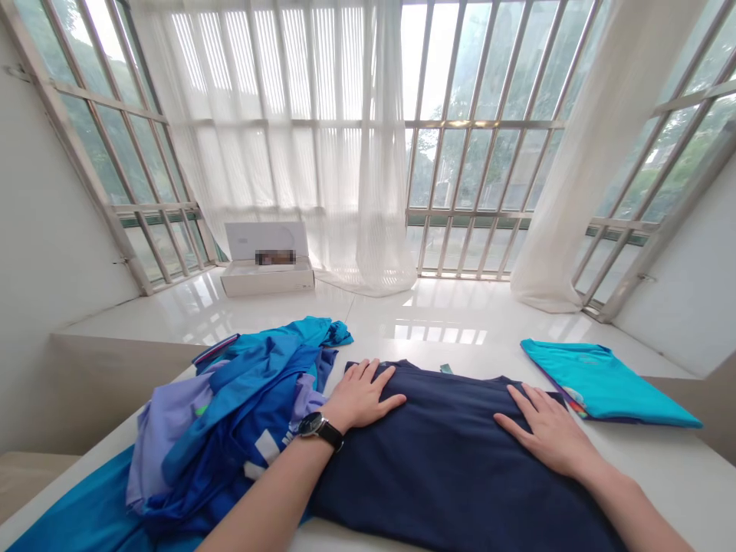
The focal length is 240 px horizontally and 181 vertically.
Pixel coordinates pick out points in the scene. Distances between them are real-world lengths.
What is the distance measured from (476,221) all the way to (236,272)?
1128 millimetres

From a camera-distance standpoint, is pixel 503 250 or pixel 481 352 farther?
pixel 503 250

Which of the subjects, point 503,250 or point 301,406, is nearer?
point 301,406

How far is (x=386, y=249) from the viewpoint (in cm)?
110.1

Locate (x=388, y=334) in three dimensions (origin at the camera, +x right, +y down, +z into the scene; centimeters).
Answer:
(13.0, 47.6, 146.7)

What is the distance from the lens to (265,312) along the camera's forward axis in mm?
1469

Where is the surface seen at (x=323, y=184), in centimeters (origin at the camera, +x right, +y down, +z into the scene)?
(-19.1, -51.5, 101.7)

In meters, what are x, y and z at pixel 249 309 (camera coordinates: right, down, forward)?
(-0.716, 0.263, 1.453)

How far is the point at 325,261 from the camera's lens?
3.984 feet

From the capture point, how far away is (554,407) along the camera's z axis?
0.39 metres

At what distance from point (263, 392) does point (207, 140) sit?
4.062 feet

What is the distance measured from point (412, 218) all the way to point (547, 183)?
21.25 inches

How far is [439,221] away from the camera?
1.08 metres

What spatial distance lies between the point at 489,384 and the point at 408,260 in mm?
735

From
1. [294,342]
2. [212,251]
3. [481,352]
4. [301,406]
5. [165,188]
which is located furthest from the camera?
[212,251]

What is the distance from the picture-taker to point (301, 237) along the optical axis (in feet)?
3.73

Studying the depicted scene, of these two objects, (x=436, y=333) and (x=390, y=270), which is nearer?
(x=390, y=270)

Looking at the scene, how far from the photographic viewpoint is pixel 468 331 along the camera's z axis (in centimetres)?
141.0

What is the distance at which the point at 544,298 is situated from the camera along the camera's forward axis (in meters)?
0.91

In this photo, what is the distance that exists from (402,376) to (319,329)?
8.94 inches

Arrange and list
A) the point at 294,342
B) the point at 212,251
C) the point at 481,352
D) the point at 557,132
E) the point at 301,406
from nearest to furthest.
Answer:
the point at 301,406 < the point at 294,342 < the point at 481,352 < the point at 557,132 < the point at 212,251

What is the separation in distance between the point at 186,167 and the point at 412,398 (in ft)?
4.51

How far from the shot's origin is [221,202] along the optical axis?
3.630 feet
